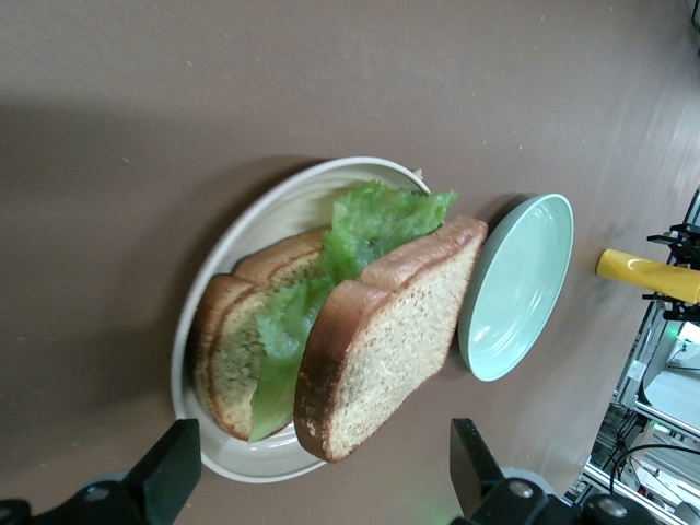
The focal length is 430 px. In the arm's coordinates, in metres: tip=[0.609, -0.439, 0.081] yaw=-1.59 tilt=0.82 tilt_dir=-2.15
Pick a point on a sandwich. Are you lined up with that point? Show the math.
Sandwich: at (383, 340)
Where the gripper would land if lowered straight down: (295, 398)
Gap right in the picture ~ 0.041 m
Gap up in the picture ~ 0.015 m
Picture right, in the arm's axes = (cos(yaw), sin(yaw)) = (cos(-1.59), sin(-1.59)) = (-0.019, -1.000)
Picture up, in the arm's axes = (-sin(yaw), cos(yaw)) = (1.000, -0.019)
Move = gap right * picture right + gap up * picture up = 0.041 * (-0.019, -1.000) + 0.015 * (1.000, -0.019) = (0.014, -0.041) m
Goal = tip + move = (0.609, -0.439) + (0.014, -0.041) = (0.623, -0.480) m
Length of the move = sqrt(0.014**2 + (-0.041)**2) = 0.043 m
Lined up (within 0.02 m)? 0.043 >= 0.02, so no
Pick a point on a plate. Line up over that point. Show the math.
Plate: at (272, 213)
Where the gripper would land if lowered straight down: (295, 398)
Gap right in the picture ~ 0.030 m, after correcting for the viewing angle (in raw pixels, the point is left of the landing spot)
Gap up in the picture ~ 0.061 m
Picture right, in the arm's axes = (cos(yaw), sin(yaw)) = (cos(-1.59), sin(-1.59)) = (-0.019, -1.000)
Picture up, in the arm's axes = (-sin(yaw), cos(yaw)) = (1.000, -0.019)
Move = gap right * picture right + gap up * picture up = 0.030 * (-0.019, -1.000) + 0.061 * (1.000, -0.019) = (0.060, -0.031) m
Goal = tip + move = (0.609, -0.439) + (0.060, -0.031) = (0.669, -0.470) m
Length of the move = sqrt(0.060**2 + (-0.031)**2) = 0.068 m
Already lined up (within 0.02 m)? 0.068 >= 0.02, so no
